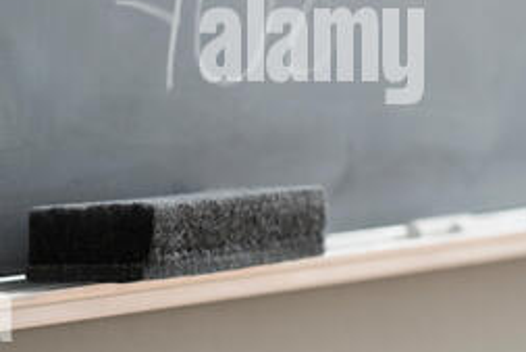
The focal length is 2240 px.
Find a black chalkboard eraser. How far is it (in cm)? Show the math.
Position in the image: (173, 234)
Opposite edges: (30, 248), (325, 219)
Span in the image = sqrt((325 - 30)**2 + (248 - 219)**2) = 296 px
Actual span ~ 11.5 cm
Distance from the camera = focal length * actual span / span in the image = 2240 * 11.5 / 296 = 87.0 cm
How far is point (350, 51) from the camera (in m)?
0.96
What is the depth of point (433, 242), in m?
0.97
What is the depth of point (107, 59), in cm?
89.0
